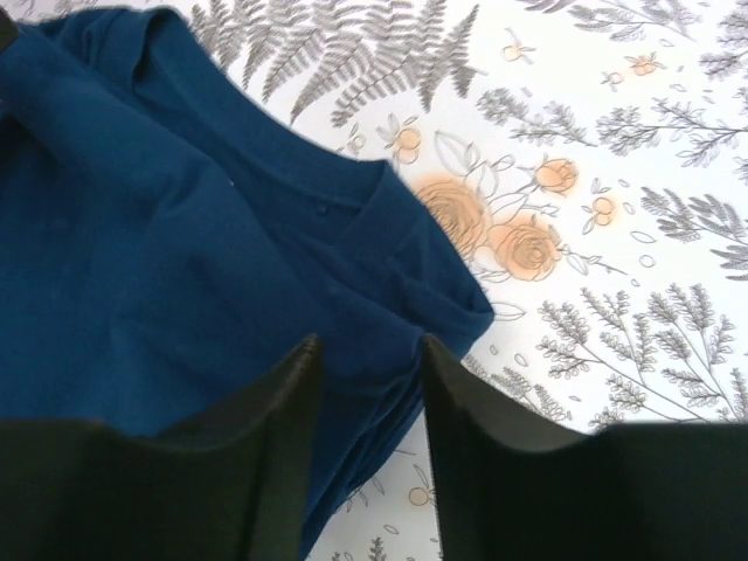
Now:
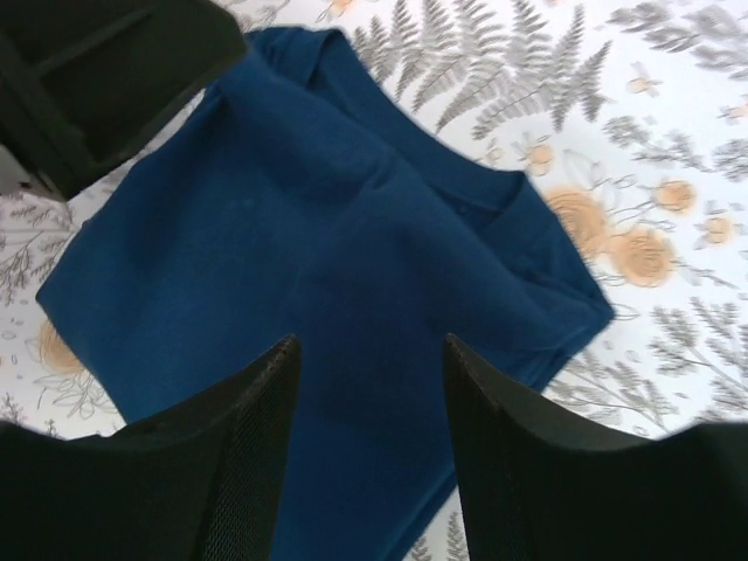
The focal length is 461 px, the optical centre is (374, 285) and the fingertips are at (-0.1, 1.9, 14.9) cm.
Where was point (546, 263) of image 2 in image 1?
[416, 265]
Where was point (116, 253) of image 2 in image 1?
out of view
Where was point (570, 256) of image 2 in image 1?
[445, 253]
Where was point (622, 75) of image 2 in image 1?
[493, 42]
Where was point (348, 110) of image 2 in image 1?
[185, 104]
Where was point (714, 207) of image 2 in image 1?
[600, 185]
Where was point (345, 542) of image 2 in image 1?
out of view
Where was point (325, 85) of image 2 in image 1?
[159, 76]
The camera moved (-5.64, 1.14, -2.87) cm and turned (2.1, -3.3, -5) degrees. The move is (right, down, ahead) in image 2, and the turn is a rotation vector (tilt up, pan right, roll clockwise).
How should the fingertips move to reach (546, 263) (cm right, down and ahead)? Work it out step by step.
Same point in image 1: (416, 265)
Lens distortion: small
Corrected for the turn = (416, 265) rotated by (-2.1, 3.3, 5) degrees = (444, 287)
Parallax in x = 444 - 546 = -102 px
Pixels from centre = 444 - 374 = 70 px
Depth = (focal length · move right - pixels from centre · move ahead) / parallax = (461 · (-5.64) - 70 · (-2.87)) / (-102) = (-2600.04 - (-200.9)) / (-102) = -2399.14 / (-102) = 23.5 cm
Right of the camera = (x - centre x) · depth / focal length = (546 - 374) · 23.5 / 461 = 8.8 cm
Down from the camera = (y - centre y) · depth / focal length = (263 - 285) · 23.5 / 461 = -1.1 cm
Offset = (right, down, depth) - fingertips = (8.8, -1.1, 23.5) - (-0.1, 1.9, 14.9) = (8.9, -3.0, 8.6) cm
Is that point where the fingertips would close? no
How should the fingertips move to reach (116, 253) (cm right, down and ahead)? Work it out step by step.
Same point in image 1: out of view, so can't triangulate
Estimated depth ≈ 22.9 cm
Right of the camera ≈ -13.0 cm
Down from the camera ≈ -1.6 cm
Offset = (right, down, depth) - fingertips = (-13.0, -1.6, 22.9) - (-0.1, 1.9, 14.9) = (-12.9, -3.5, 8.0) cm
Is that point where the fingertips would close? no
